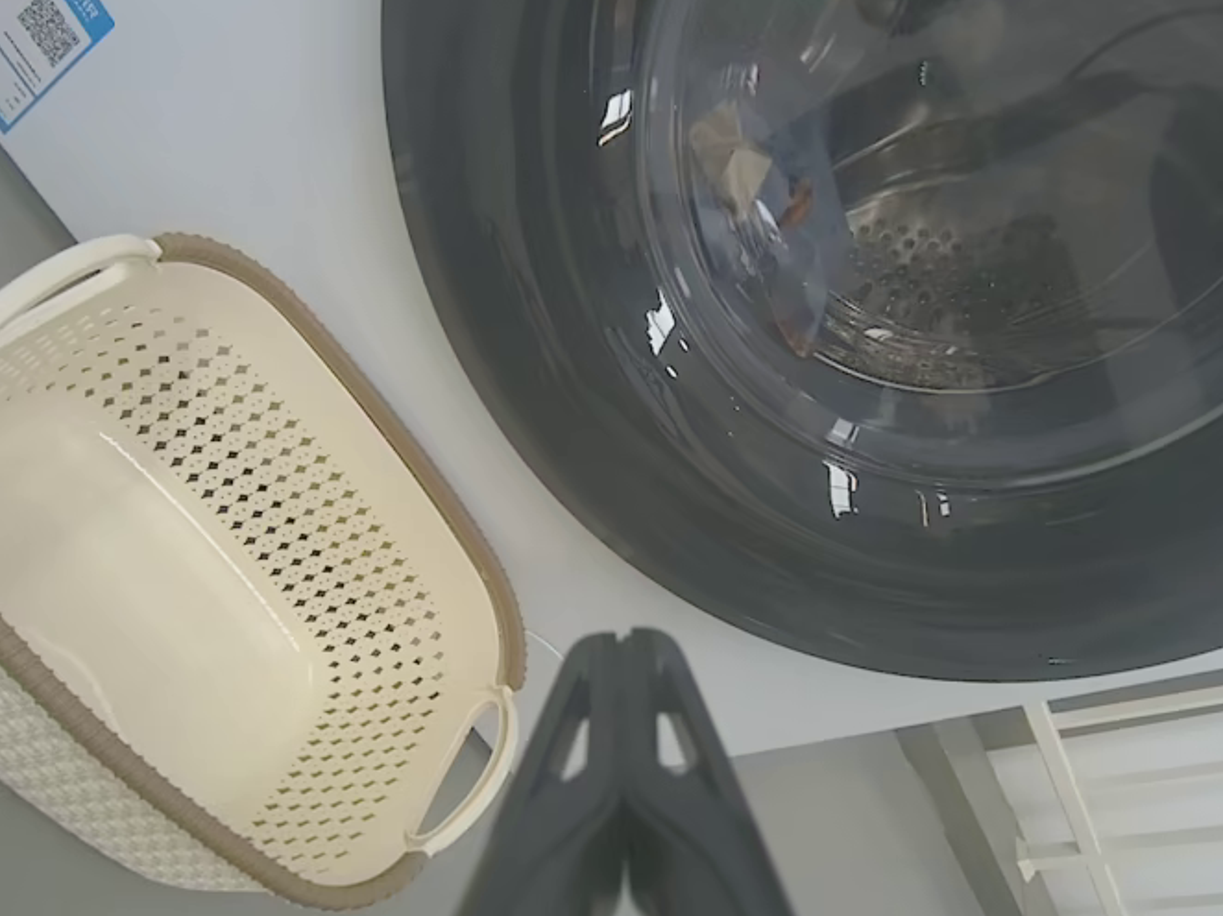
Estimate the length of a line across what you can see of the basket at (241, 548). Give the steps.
Actual span ≈ 23.9 cm
Endpoints: (5, 784), (383, 407)
Span in the image = √((383 − 5)² + (784 − 407)²) = 534 px
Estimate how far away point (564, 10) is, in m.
0.343
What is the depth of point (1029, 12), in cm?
34.6
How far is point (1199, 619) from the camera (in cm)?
38.1
